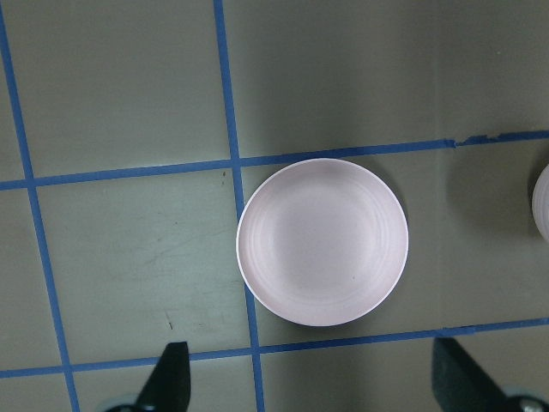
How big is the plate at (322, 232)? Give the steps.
Real size ≈ 19.9 cm
Edge pixels: (237, 242), (407, 242)
Size in pixels = 407 - 237 = 170 px
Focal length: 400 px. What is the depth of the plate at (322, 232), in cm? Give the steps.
Depth = focal length × real size / size in pixels = 400 × 19.9 / 170 = 46.8 cm
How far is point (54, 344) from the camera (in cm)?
50.2
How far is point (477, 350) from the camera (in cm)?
51.7
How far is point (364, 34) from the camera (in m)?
0.45
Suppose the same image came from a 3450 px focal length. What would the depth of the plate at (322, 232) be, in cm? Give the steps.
Depth = focal length × real size / size in pixels = 3450 × 19.9 / 170 = 403.9 cm
